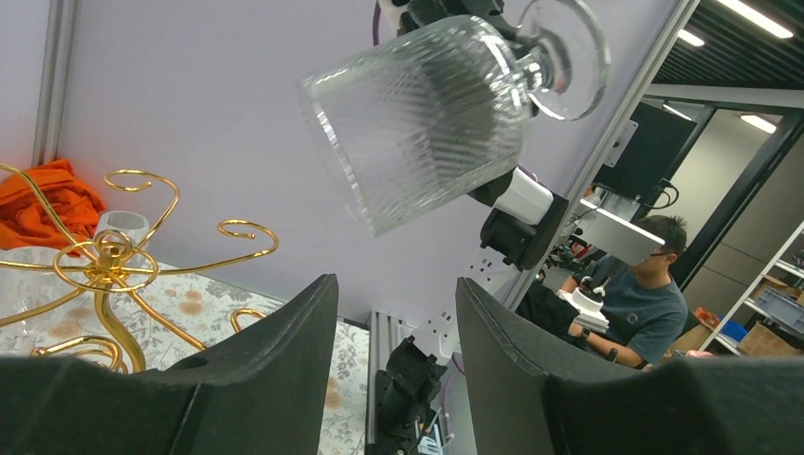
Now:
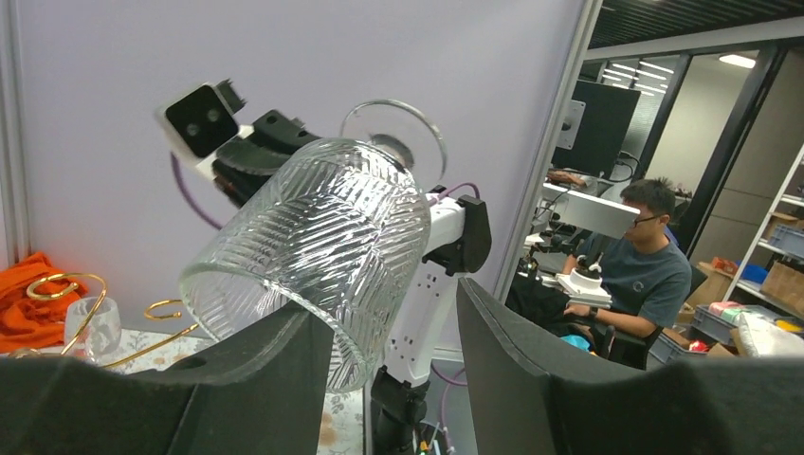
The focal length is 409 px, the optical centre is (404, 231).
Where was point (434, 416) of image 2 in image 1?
[437, 401]
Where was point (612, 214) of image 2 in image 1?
[634, 239]
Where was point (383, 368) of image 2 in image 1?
[410, 338]
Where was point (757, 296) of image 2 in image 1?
[732, 351]
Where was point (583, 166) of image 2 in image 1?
[620, 186]
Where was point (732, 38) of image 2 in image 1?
[759, 99]
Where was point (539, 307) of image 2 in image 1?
[549, 316]
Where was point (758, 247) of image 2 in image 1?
[743, 306]
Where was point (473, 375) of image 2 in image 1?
on the gripper
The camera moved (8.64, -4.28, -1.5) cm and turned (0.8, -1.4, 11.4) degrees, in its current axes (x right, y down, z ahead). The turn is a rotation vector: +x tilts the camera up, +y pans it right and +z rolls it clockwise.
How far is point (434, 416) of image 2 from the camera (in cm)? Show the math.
Match in image 1: (437, 401)
Lens distortion: small
Without the rotation = (437, 401) rotated by (-0.8, 1.4, -11.4) degrees = (481, 397)
Parallax in x = 481 - 434 = 47 px
Pixels from centre = 481 - 404 = 77 px
Depth = (focal length × move right - pixels from centre × move ahead) / parallax = (409 × 8.64 - 77 × (-1.5)) / 47 = (3533.76 - (-115.5)) / 47 = 3649.26 / 47 = 77.6 cm
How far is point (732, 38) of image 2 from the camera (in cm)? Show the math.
Match in image 1: (759, 99)
Lens distortion: small
Without the rotation = (759, 99) rotated by (-0.8, 1.4, -11.4) degrees = (741, 33)
Parallax in x = 741 - 732 = 9 px, too small to triangulate
Depth by eye ≈ 418.9 cm
